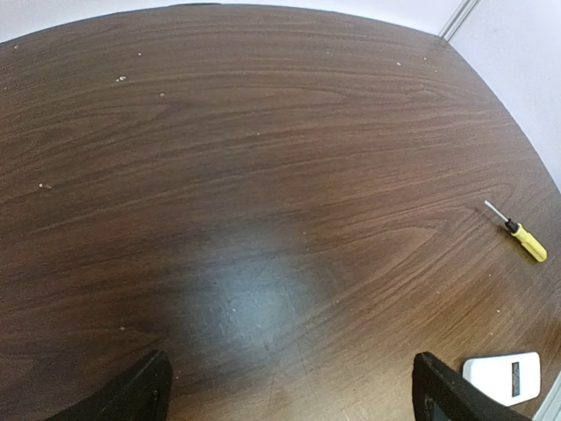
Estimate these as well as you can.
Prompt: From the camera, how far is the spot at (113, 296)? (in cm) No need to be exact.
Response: 17 cm, roughly.

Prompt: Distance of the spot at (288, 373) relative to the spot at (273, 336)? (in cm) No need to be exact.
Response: Looks like 3 cm.

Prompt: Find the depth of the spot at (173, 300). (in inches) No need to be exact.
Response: Approximately 7 in.

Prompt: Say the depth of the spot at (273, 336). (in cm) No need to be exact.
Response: About 19 cm.

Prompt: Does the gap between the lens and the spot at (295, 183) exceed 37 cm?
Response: No.

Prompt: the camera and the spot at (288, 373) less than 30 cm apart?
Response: Yes.

